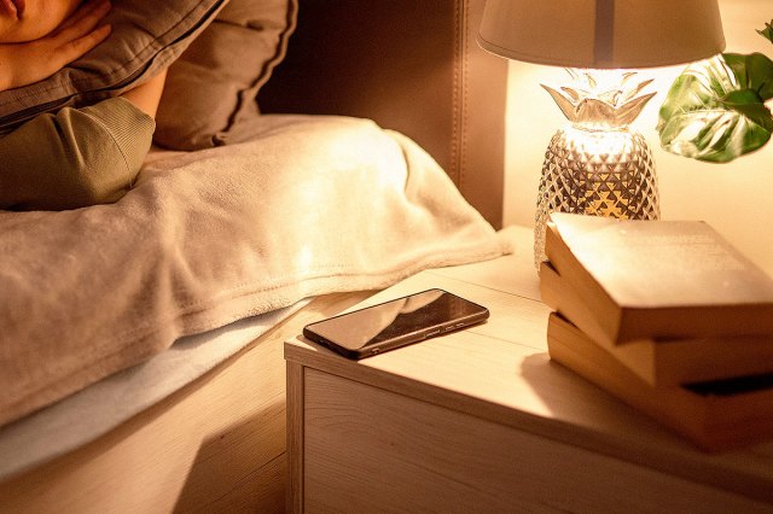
From one end to the other, the black smartphone located at 395,323 is roughly 0.17m.
In this image, the depth of the black smartphone located at 395,323 is roughly 1.32m.
The pineapple lamp base located at 597,157 appears at a camera distance of 1.38m.
